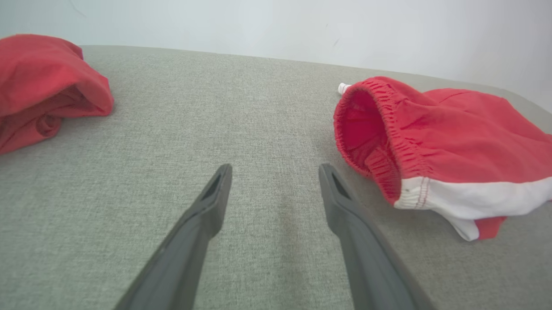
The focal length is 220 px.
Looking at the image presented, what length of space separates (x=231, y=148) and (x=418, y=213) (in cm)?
16.6

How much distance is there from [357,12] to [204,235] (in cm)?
64.4

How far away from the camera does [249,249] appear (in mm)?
135

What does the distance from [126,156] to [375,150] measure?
7.78 inches

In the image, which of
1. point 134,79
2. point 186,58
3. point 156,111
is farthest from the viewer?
point 186,58

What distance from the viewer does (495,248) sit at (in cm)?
16.3

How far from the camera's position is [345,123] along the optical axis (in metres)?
0.176

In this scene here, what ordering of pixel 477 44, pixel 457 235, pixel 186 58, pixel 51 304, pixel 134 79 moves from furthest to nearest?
pixel 477 44
pixel 186 58
pixel 134 79
pixel 457 235
pixel 51 304

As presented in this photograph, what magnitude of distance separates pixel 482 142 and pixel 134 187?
0.246 metres

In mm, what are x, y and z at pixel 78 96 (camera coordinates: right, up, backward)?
(-172, 52, -181)

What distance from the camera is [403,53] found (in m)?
0.613

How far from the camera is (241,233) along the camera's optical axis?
14.0 centimetres

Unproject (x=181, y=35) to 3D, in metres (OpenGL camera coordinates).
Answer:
(-0.227, 0.291, -0.525)

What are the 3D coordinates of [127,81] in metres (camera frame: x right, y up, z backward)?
(-0.174, 0.087, -0.251)

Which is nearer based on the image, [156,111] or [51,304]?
[51,304]

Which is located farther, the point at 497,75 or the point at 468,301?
the point at 497,75

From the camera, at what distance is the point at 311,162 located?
0.630 feet

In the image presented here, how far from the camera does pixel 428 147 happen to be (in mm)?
141

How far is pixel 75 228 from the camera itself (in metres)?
0.126

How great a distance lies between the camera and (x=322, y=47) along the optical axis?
1.917ft

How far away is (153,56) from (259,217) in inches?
11.99

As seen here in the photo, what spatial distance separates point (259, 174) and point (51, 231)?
13.9 centimetres

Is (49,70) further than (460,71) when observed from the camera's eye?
No
